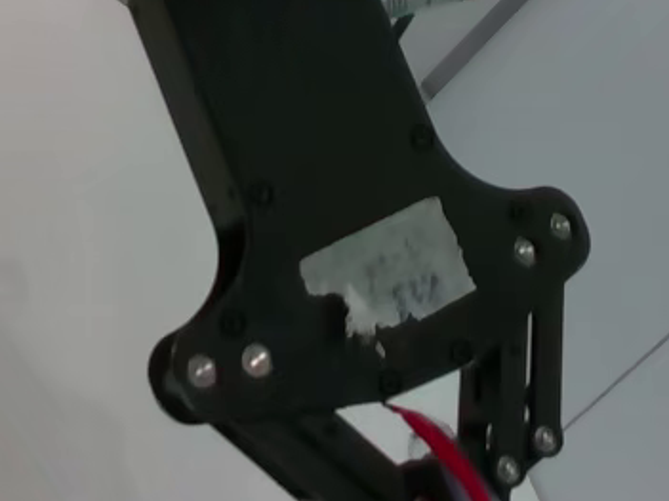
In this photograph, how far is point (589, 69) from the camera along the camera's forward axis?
0.661m

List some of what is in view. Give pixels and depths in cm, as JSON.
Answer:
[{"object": "zipper", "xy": [469, 500], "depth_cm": 14.6}]

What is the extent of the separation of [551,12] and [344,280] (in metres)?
0.609

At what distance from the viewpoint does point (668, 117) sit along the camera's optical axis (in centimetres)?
59.3

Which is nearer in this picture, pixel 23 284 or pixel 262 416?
pixel 262 416

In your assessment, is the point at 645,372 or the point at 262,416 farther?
the point at 645,372

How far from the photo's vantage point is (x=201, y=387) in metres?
0.136

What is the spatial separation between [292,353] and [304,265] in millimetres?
11

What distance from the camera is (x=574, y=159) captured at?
639mm

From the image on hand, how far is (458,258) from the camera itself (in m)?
0.149

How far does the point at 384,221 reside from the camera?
147 mm

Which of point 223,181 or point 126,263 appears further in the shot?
point 126,263

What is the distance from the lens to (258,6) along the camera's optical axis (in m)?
0.149

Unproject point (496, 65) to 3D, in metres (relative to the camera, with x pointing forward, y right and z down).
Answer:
(0.743, 0.105, -0.120)

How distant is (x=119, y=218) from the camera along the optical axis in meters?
0.386

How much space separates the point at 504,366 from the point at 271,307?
0.112 feet

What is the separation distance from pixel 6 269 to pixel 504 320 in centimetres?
19.9

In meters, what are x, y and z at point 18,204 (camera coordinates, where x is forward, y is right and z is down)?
(0.344, -0.094, -0.014)
